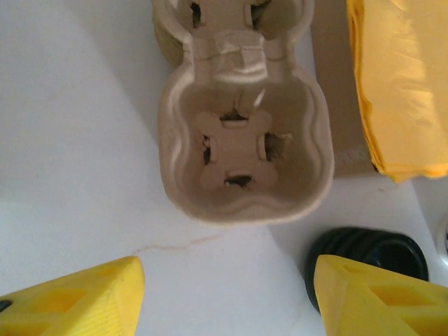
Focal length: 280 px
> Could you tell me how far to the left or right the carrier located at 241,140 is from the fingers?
right by 0.010 m
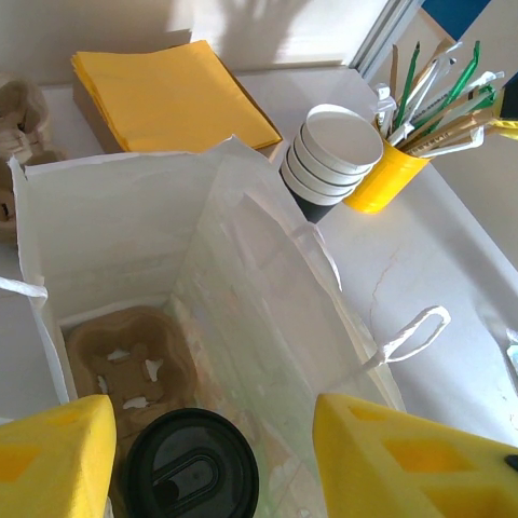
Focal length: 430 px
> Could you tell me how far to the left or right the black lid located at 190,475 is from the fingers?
left by 0.013 m
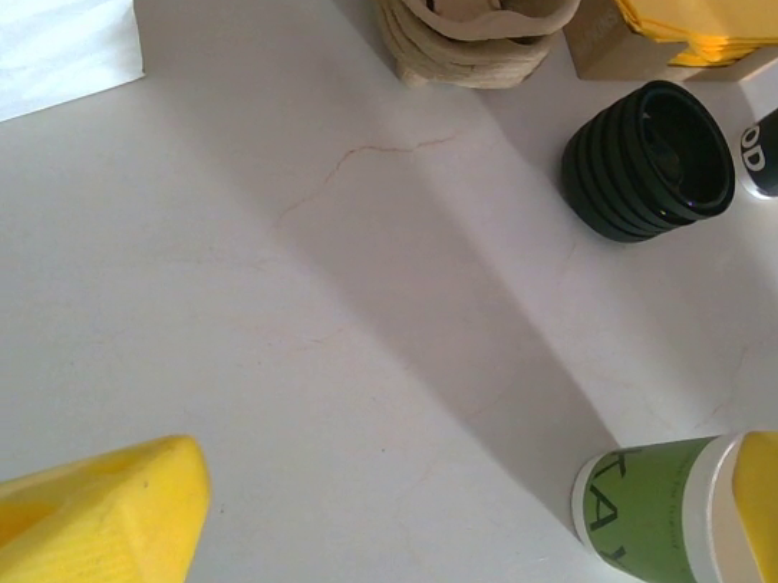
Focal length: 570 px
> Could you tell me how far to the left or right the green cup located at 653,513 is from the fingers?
right by 0.087 m
